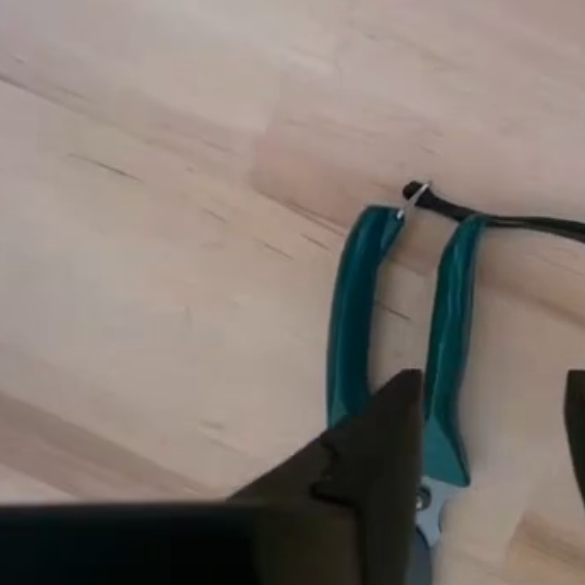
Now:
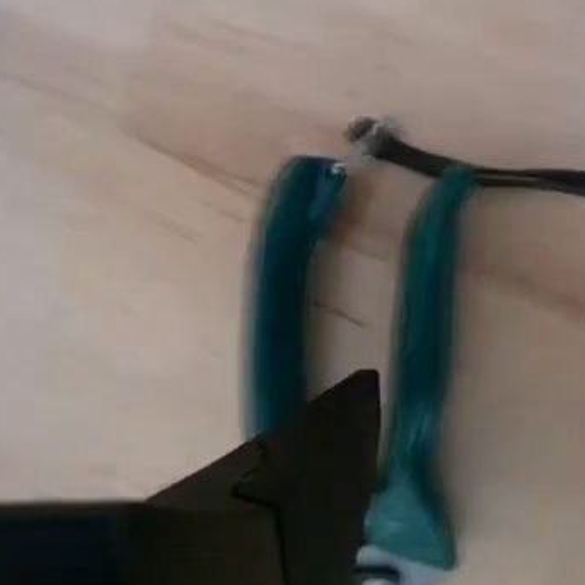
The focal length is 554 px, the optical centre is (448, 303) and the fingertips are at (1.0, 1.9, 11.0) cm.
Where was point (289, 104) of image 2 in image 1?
[361, 170]
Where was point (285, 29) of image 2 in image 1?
[360, 122]
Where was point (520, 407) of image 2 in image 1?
[513, 376]
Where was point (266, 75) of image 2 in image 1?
[346, 151]
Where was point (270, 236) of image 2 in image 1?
[349, 257]
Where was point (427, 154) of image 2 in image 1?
[453, 205]
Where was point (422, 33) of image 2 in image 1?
[450, 127]
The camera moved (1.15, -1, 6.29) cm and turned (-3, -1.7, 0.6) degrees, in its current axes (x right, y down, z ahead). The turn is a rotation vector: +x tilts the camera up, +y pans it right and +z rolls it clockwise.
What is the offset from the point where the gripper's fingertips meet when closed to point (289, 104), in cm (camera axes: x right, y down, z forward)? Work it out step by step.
Same point in image 1: (361, 170)
Lens distortion: small
Without the rotation = (361, 170) rotated by (3, 1.7, -0.6) degrees = (375, 140)
Disparity in x = 375 − 289 = 86 px
Pixels from centre = 375 − 448 = -73 px
Depth = (focal length × move right − pixels from centre × move ahead) ÷ disparity = (554 × 1.15 − (-73) × 6.29) ÷ 86 = (637.1 − (-459.17)) ÷ 86 = 1096.27 ÷ 86 = 12.7 cm
Right of the camera = (x − centre x) × depth ÷ focal length = (289 − 448) × 12.7 ÷ 554 = -3.6 cm
Down from the camera = (y − centre y) × depth ÷ focal length = (104 − 303) × 12.7 ÷ 554 = -4.6 cm
Offset = (right, down, depth) − fingertips = (-3.6, -4.6, 12.7) − (1.0, 1.9, 11.0) = (-4.6, -6.5, 1.7) cm
Between the fingers? no
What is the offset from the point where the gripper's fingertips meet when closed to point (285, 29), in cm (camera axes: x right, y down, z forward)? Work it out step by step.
Same point in image 1: (360, 122)
Lens distortion: small
Without the rotation = (360, 122) rotated by (3, 1.7, -0.6) degrees = (373, 91)
Disparity in x = 373 − 285 = 88 px
Pixels from centre = 373 − 448 = -75 px
Depth = (focal length × move right − pixels from centre × move ahead) ÷ disparity = (554 × 1.15 − (-75) × 6.29) ÷ 88 = (637.1 − (-471.75)) ÷ 88 = 1108.85 ÷ 88 = 12.6 cm
Right of the camera = (x − centre x) × depth ÷ focal length = (285 − 448) × 12.6 ÷ 554 = -3.7 cm
Down from the camera = (y − centre y) × depth ÷ focal length = (29 − 303) × 12.6 ÷ 554 = -6.2 cm
Offset = (right, down, depth) − fingertips = (-3.7, -6.2, 12.6) − (1.0, 1.9, 11.0) = (-4.7, -8.1, 1.6) cm
Between the fingers? no
